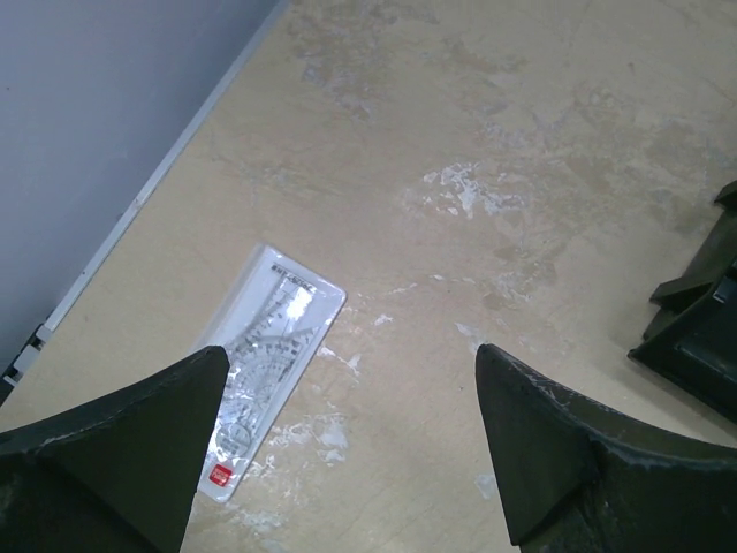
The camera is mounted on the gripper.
Give me the depth of the surface at (x=475, y=270). Answer in millimeters.
=> 333 millimetres from the camera.
What distance separates the surface at (x=295, y=407) from the camera, in millimeters?
=> 324 millimetres.
Check which of the surface at (x=363, y=489) and the surface at (x=343, y=126) is farther from the camera.
=> The surface at (x=343, y=126) is deeper.
How far from the camera would you say the surface at (x=669, y=210) is, in millimeters?
=> About 331 millimetres.
